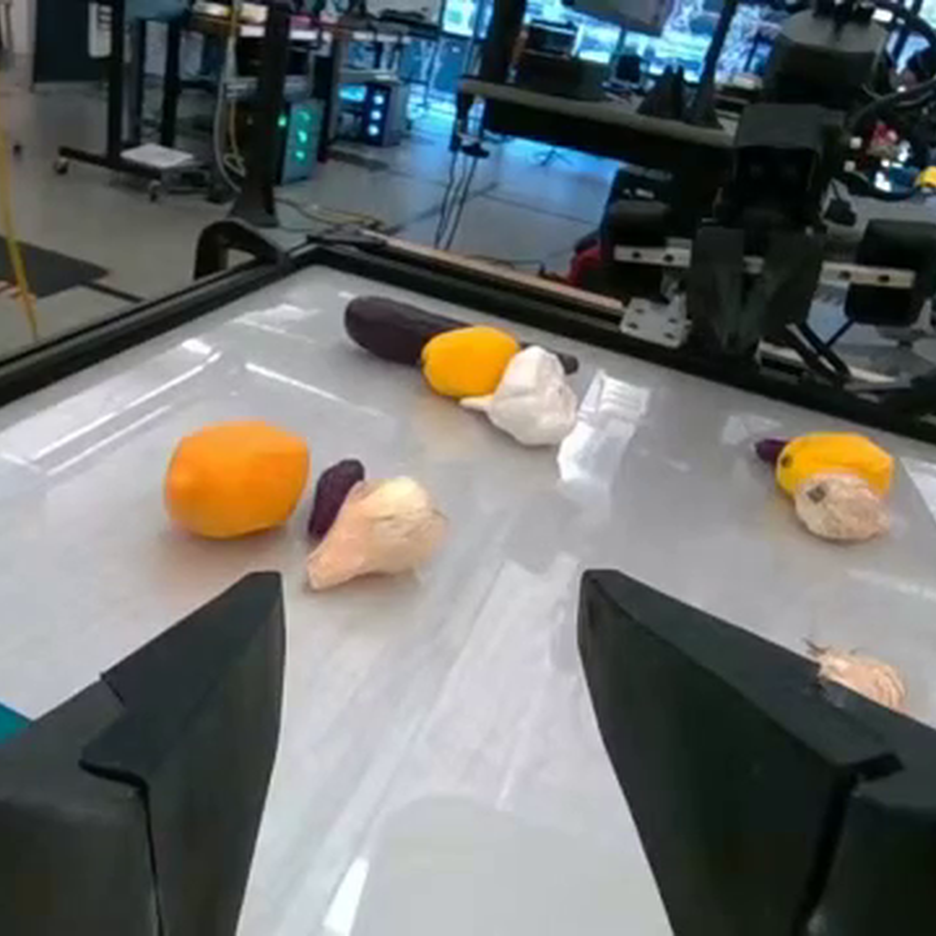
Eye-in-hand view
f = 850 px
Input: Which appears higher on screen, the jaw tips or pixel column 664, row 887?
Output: the jaw tips
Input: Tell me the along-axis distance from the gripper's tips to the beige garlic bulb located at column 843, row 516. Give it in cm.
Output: 33.7
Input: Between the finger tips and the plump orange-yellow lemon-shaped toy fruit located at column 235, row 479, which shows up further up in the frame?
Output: the plump orange-yellow lemon-shaped toy fruit located at column 235, row 479
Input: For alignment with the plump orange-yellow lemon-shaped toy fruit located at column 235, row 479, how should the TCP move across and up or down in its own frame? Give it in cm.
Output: 6.2 left, 6.8 down
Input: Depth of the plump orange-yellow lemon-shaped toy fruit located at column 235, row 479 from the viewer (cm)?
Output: 35.7
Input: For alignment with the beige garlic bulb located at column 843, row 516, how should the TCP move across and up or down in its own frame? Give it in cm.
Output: 26.2 right, 12.5 down
